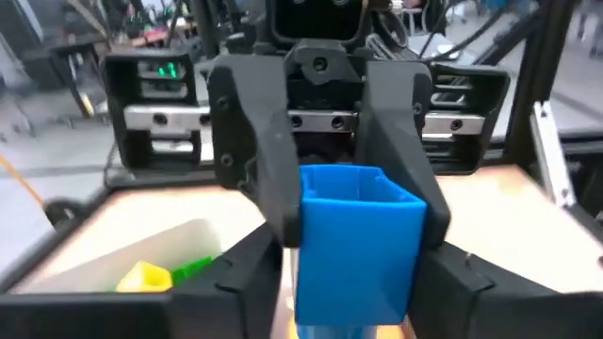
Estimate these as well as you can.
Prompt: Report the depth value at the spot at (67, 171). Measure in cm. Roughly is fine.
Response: It's roughly 294cm from the lens.

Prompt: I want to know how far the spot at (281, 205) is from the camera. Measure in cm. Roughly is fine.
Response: The spot at (281, 205) sits about 8cm away.

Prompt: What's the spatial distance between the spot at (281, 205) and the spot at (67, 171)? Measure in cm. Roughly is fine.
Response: Around 367cm, point to point.

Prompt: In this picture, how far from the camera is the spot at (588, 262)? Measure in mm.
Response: Approximately 329mm.

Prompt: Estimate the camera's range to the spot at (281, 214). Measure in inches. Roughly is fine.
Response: Maybe 3in.

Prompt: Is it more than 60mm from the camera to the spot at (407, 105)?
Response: yes

